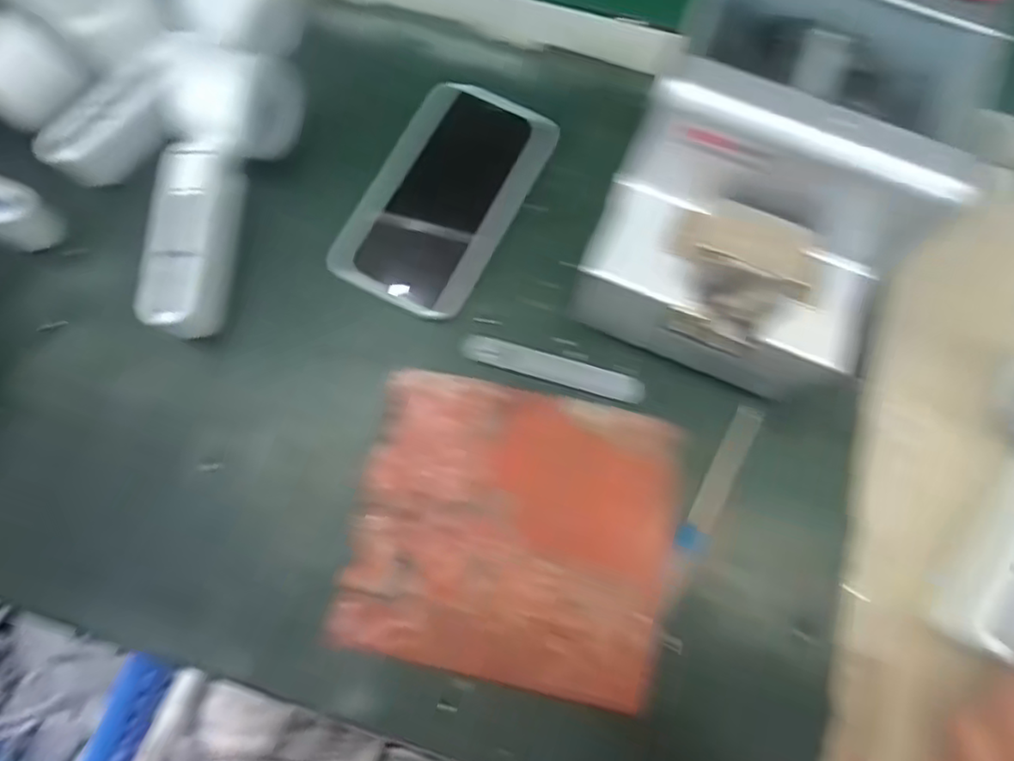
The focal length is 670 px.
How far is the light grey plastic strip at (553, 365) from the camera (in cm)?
37.4
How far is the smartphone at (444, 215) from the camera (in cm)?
40.0
